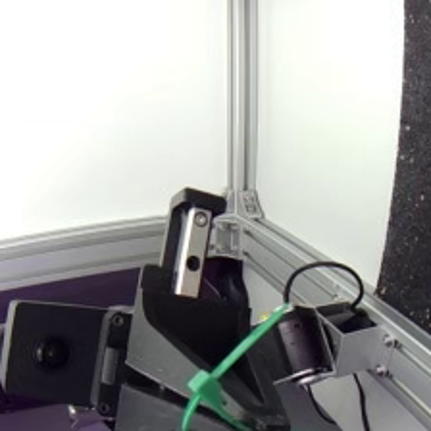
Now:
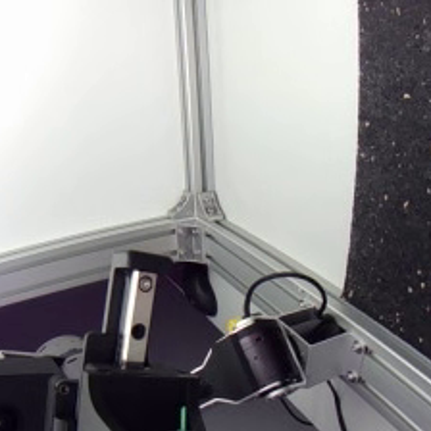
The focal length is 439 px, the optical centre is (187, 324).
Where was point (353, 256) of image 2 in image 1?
[387, 254]
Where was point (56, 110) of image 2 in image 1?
[109, 99]
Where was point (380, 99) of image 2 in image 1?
[421, 104]
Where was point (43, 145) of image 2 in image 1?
[93, 131]
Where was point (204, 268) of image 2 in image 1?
[240, 264]
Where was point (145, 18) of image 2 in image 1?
[199, 18]
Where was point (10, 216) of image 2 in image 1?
[55, 197]
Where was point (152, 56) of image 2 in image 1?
[204, 55]
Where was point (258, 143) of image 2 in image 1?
[302, 144]
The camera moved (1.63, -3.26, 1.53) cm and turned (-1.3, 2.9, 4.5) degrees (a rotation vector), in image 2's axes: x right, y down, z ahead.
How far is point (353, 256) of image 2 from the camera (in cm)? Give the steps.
Same point in image 1: (387, 254)
Lens distortion: too large to triangulate
Depth by eye ≈ 44.4 cm
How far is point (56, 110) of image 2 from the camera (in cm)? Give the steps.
Same point in image 1: (109, 99)
Lens distortion: too large to triangulate
Depth by eye ≈ 60.2 cm
